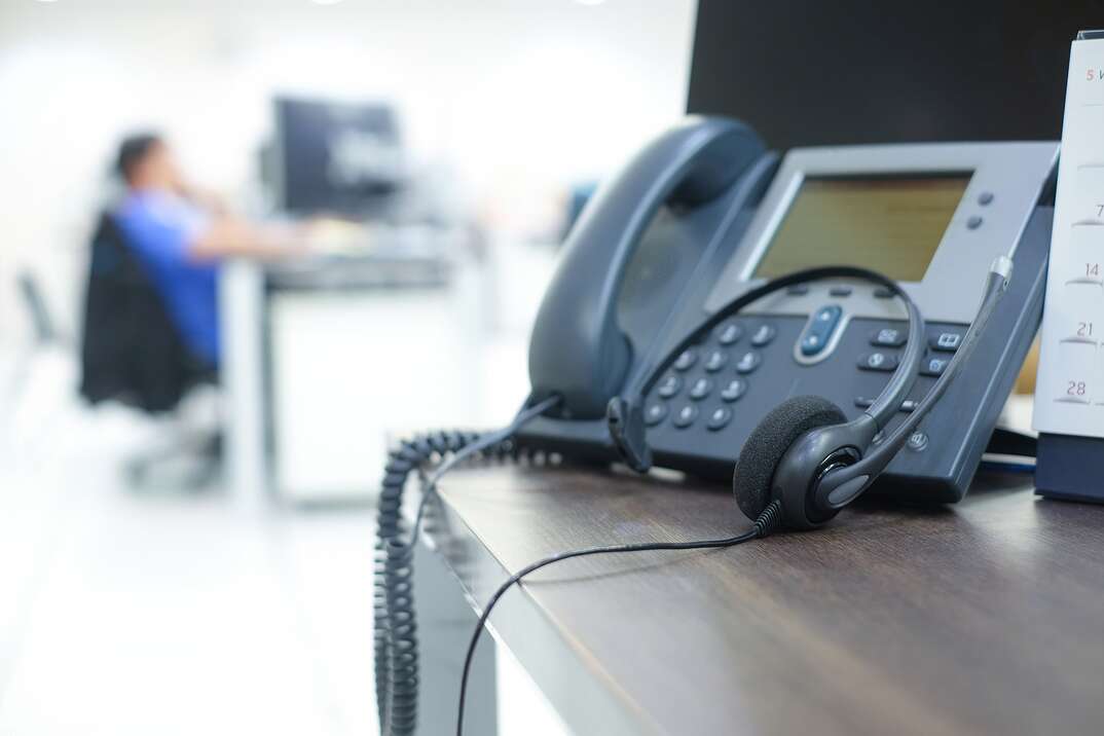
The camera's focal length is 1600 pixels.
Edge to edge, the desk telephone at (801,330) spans 28.9 cm.
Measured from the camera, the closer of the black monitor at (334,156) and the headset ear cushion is the headset ear cushion.
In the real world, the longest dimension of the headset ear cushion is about 6.3 cm.
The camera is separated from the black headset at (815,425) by 76.0 cm.
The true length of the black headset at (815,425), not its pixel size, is 19.7 cm.
